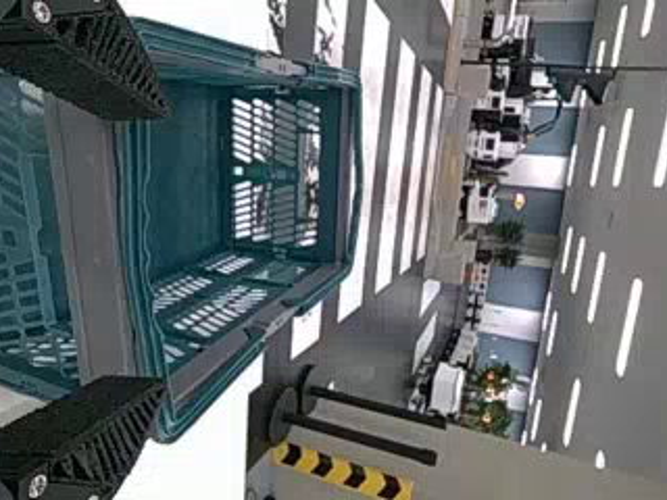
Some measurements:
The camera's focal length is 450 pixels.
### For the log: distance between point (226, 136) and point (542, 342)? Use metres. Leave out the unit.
13.84

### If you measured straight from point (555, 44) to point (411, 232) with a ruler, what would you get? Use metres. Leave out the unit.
9.69

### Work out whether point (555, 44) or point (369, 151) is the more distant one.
point (555, 44)

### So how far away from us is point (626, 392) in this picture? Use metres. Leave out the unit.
5.32

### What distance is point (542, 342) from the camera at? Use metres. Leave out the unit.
12.65

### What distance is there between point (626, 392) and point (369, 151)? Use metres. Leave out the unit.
4.46

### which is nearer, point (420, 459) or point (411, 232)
point (420, 459)

